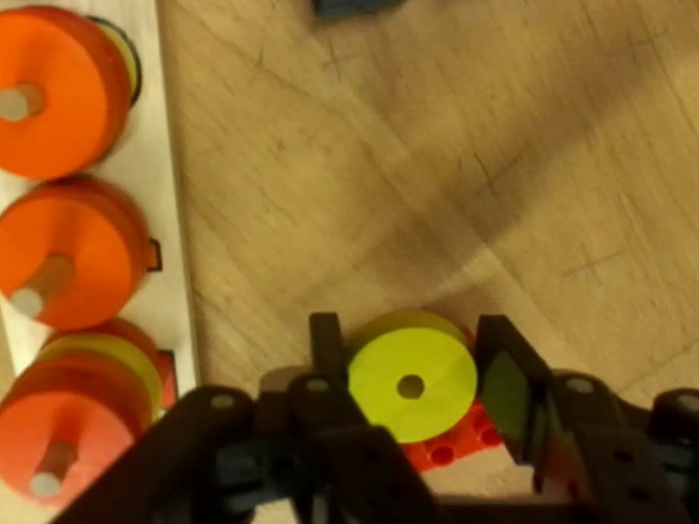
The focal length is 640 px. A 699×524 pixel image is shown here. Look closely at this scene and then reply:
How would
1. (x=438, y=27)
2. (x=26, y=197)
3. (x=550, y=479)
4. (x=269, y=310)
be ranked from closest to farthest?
(x=550, y=479), (x=26, y=197), (x=438, y=27), (x=269, y=310)

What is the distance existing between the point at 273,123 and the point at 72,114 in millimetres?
56

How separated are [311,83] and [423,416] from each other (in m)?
0.094

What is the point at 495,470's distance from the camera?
0.228 m

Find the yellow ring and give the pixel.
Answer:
(412, 355)

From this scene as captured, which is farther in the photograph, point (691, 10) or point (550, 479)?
point (691, 10)

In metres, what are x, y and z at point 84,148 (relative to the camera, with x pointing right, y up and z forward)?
(-0.061, 0.026, 0.142)

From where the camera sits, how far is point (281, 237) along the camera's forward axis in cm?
18.8

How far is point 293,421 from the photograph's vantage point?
4.63 inches

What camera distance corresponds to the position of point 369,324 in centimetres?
16.7

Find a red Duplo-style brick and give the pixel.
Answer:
[461,436]

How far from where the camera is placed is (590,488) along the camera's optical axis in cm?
9.3

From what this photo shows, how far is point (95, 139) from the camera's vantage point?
0.464 feet

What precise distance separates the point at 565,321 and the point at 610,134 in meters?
0.059

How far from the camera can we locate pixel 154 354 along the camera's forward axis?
179 mm

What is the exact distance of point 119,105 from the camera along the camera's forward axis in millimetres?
146

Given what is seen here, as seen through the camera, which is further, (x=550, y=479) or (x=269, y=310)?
(x=269, y=310)

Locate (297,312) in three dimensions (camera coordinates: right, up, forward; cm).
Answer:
(-1.7, -1.6, 19.8)

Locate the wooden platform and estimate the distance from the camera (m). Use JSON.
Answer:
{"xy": [152, 160], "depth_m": 0.165}

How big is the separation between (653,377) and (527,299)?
0.055 metres
